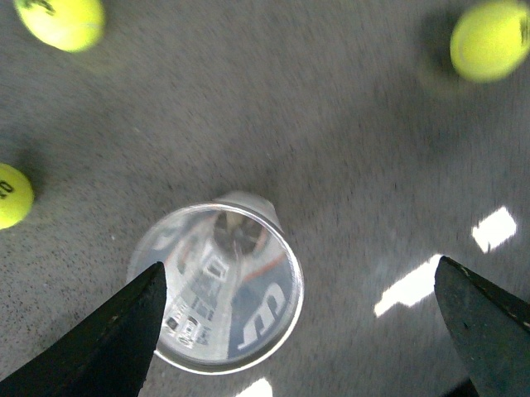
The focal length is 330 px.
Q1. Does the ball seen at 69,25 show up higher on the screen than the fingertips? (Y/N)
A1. Y.

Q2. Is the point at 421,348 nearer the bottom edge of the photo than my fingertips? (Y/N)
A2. Y.

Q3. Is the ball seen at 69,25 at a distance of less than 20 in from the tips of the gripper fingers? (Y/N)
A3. Y.

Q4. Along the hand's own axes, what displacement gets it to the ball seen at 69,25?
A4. 7.3 in to the left, 2.4 in up and 10.3 in forward.

